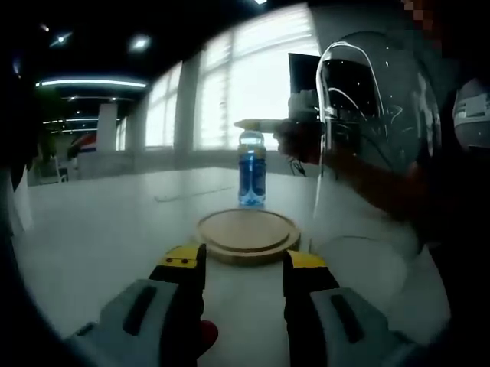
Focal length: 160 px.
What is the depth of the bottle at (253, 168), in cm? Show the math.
Physical span ≈ 6.4 cm
Opposite edges: (239, 168), (265, 168)
Apparent span = 265 - 239 = 26 px
Depth = focal length × physical span / apparent span = 160 × 6.4 / 26 = 39.4 cm
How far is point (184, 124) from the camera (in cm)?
250.4
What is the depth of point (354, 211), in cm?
34.4
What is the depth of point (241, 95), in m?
1.714
